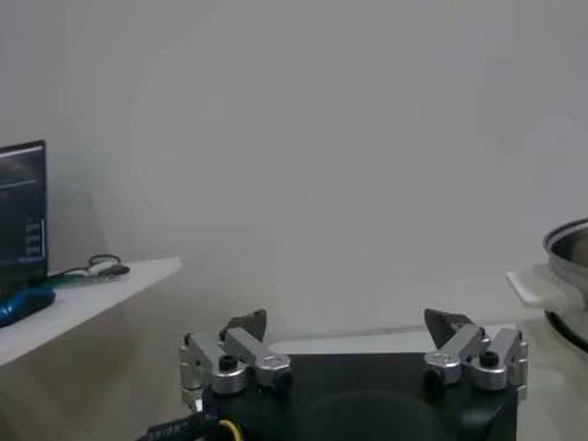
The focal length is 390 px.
Q: distance between pixel (126, 159) and pixel (422, 327) in meters?
=> 0.674 metres
From this vantage point, how far off is pixel (73, 185) in meters?
=> 0.874 metres
distance camera pixel (428, 198)
Answer in meters.
=> 0.681 metres
